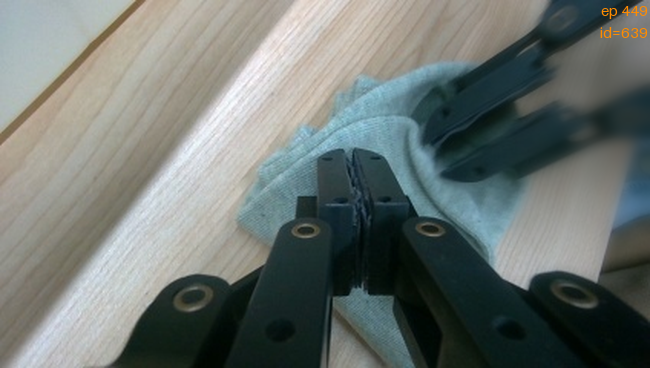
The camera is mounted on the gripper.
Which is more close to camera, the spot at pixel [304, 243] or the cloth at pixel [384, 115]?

The spot at pixel [304, 243]

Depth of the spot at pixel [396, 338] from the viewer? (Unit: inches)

Approximately 4.1 in

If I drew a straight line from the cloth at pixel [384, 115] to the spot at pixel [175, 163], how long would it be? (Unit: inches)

Approximately 2.8 in

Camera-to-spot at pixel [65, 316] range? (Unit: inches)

Approximately 3.8 in

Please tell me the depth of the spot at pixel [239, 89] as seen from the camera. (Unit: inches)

Approximately 4.9 in

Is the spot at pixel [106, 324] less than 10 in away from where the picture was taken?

Yes

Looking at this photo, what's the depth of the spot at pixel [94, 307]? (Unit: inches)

Approximately 3.9 in

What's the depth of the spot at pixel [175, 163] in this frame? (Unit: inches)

Approximately 4.5 in

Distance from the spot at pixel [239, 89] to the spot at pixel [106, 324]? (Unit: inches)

Approximately 3.5 in

